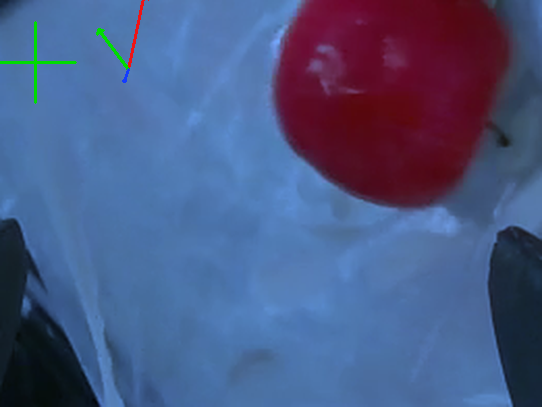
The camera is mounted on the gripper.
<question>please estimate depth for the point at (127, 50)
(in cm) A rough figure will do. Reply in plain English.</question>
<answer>The depth of the point at (127, 50) is 50 cm.</answer>
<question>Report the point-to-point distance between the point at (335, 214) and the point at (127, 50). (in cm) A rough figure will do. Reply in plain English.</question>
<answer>The distance of the point at (335, 214) from the point at (127, 50) is about 19 cm.</answer>
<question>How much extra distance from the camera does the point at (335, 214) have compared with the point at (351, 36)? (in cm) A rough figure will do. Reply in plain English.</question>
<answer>The point at (335, 214) is more remote from the camera than the point at (351, 36) by 14 cm.</answer>
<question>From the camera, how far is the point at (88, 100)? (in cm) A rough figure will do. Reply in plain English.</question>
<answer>In camera coordinates, the point at (88, 100) has a depth of 52 cm.</answer>
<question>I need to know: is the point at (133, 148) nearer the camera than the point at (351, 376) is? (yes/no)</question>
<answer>No.</answer>
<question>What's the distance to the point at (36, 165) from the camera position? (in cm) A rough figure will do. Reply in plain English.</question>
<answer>Measured from the camera, the point at (36, 165) is 57 cm away.</answer>
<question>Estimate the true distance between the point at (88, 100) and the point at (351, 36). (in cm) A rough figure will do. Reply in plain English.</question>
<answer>The straight-line distance between the point at (88, 100) and the point at (351, 36) is 31 cm.</answer>
